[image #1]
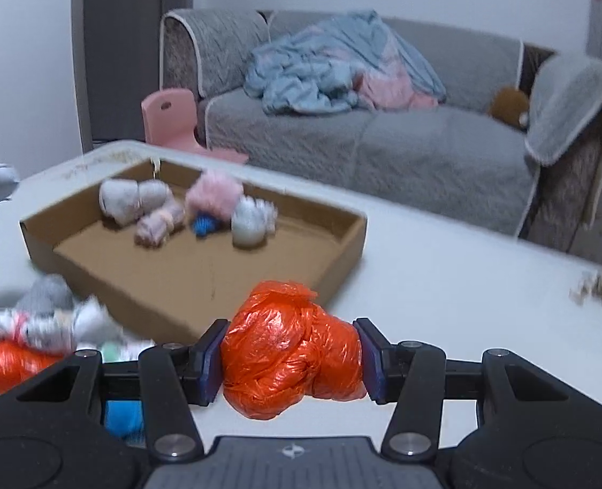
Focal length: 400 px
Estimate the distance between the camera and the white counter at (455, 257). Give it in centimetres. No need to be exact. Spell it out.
Forty-five centimetres.

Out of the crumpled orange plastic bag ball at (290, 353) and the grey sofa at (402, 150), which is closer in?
The crumpled orange plastic bag ball.

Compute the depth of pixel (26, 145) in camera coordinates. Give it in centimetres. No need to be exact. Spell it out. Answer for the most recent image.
One hundred twenty-five centimetres.

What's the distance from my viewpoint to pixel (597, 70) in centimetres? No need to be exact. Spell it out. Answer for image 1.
Seventy-eight centimetres.

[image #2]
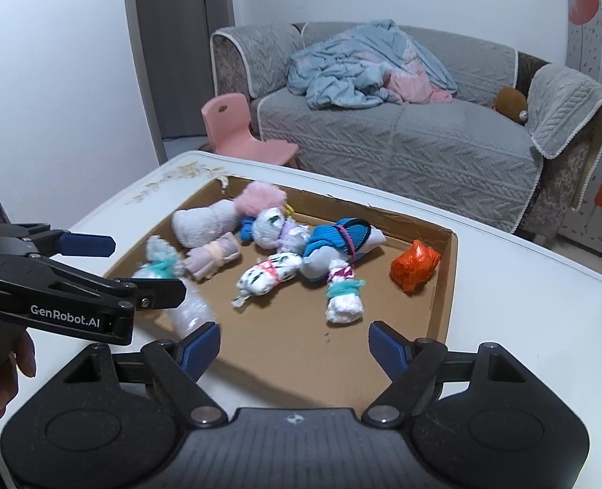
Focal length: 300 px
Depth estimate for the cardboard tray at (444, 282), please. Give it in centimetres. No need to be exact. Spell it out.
Twenty-six centimetres.

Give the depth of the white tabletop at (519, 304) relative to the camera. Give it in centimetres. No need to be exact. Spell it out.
Twenty-eight centimetres.

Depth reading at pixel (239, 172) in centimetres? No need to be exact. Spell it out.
Fifty-three centimetres.

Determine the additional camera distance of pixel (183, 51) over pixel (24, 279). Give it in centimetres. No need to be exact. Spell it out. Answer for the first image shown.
Ninety-six centimetres.

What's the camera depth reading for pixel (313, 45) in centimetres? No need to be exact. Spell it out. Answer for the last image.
One hundred twenty-eight centimetres.

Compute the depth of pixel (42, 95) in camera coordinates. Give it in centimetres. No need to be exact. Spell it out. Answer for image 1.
One hundred twenty-four centimetres.

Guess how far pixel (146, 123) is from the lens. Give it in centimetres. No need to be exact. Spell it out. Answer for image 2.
One hundred thirty centimetres.

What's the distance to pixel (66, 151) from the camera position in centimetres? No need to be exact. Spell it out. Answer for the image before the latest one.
One hundred forty-five centimetres.

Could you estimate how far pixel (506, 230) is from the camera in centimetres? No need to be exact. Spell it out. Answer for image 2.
Ninety-seven centimetres.

